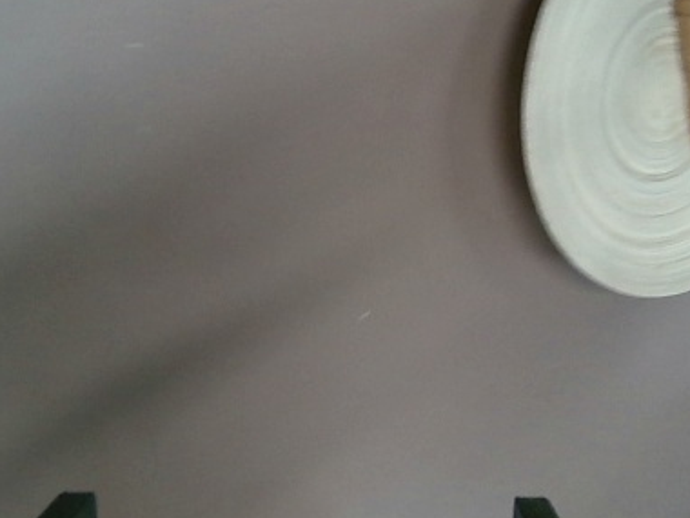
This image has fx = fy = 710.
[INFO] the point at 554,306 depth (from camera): 20.7 in
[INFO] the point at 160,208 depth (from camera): 15.2 in
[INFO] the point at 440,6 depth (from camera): 16.7 in
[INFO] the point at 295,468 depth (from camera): 18.3 in
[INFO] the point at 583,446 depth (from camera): 22.7 in
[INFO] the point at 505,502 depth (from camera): 21.9 in
